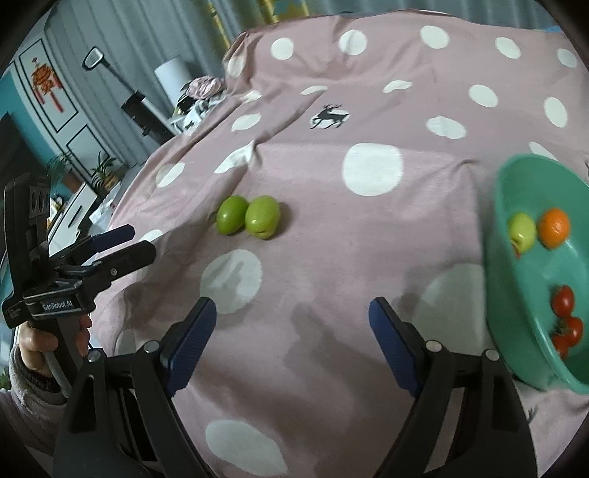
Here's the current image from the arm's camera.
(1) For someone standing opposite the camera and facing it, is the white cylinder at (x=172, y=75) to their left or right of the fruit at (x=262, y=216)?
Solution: right
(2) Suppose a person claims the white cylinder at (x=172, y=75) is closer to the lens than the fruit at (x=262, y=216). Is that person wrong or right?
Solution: wrong
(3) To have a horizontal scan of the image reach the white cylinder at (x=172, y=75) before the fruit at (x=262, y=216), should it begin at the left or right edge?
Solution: left
